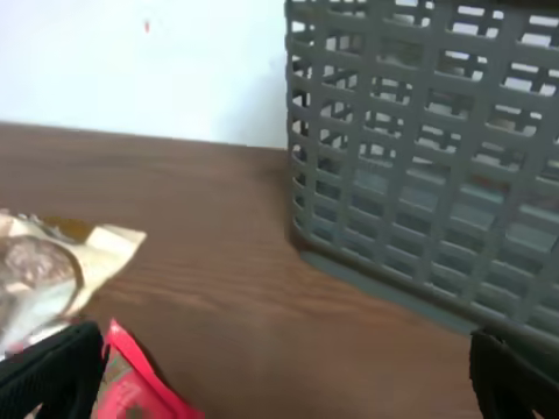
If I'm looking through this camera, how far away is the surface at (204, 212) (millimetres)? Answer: About 443 millimetres
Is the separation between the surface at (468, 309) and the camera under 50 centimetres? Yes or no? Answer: Yes
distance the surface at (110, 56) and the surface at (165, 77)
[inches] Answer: About 3.4 inches
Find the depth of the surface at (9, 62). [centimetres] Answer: About 58.1 centimetres
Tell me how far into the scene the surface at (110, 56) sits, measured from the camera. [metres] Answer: About 0.570 metres
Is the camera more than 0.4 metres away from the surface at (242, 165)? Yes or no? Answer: Yes
